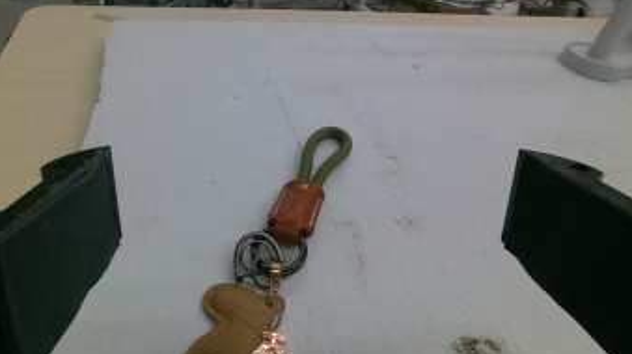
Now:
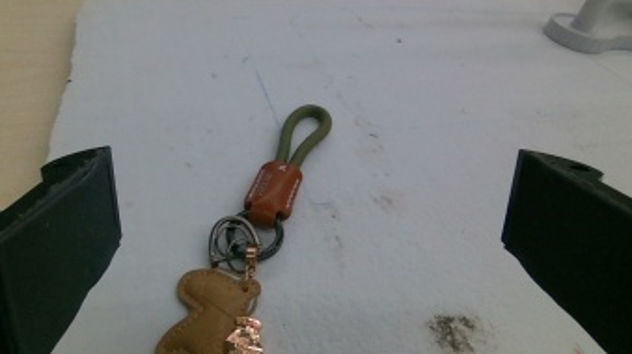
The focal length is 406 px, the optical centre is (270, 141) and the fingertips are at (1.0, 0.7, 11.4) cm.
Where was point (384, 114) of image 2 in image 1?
[404, 137]
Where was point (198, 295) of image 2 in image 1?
[224, 308]
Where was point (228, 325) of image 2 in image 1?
[253, 339]
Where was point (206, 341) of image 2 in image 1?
out of view
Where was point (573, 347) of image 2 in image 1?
out of view
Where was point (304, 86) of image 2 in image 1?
[324, 109]
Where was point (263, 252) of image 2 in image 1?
[287, 268]
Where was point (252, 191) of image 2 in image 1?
[276, 208]
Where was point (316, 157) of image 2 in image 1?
[337, 177]
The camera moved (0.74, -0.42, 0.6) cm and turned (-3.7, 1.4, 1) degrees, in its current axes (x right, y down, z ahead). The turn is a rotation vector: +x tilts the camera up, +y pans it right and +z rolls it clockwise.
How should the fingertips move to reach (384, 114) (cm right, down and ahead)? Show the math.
In image 1: (404, 137)
Lens distortion: small
Corrected for the turn = (404, 137) rotated by (3.7, -1.4, -1) degrees = (393, 109)
Disparity in x = 393 − 384 = 9 px, too small to triangulate
Depth by eye ≈ 28.7 cm
Right of the camera = (x − centre x) × depth / focal length = (384 − 270) × 28.7 / 406 = 8.1 cm
Down from the camera = (y − centre y) × depth / focal length = (114 − 141) × 28.7 / 406 = -1.9 cm
Offset = (right, down, depth) − fingertips = (8.1, -1.9, 28.7) − (1.0, 0.7, 11.4) = (7.1, -2.6, 17.3) cm
Would closing now pinch that exact spot? no
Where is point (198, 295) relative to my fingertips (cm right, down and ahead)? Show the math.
In image 1: (224, 308)
Lens distortion: small
Corrected for the turn = (224, 308) rotated by (3.7, -1.4, -1) degrees = (218, 279)
Disparity in x = 218 − 198 = 20 px
Pixels from centre = 218 − 270 = -52 px
Depth = (focal length × move right − pixels from centre × move ahead) / disparity = (406 × 0.74 − (-52) × 0.6) / 20 = (300.44 − (-31.2)) / 20 = 331.64 / 20 = 16.6 cm
Right of the camera = (x − centre x) × depth / focal length = (198 − 270) × 16.6 / 406 = -2.9 cm
Down from the camera = (y − centre y) × depth / focal length = (295 − 141) × 16.6 / 406 = 6.3 cm
Offset = (right, down, depth) − fingertips = (-2.9, 6.3, 16.6) − (1.0, 0.7, 11.4) = (-3.9, 5.6, 5.2) cm
Would closing now pinch that exact spot? no
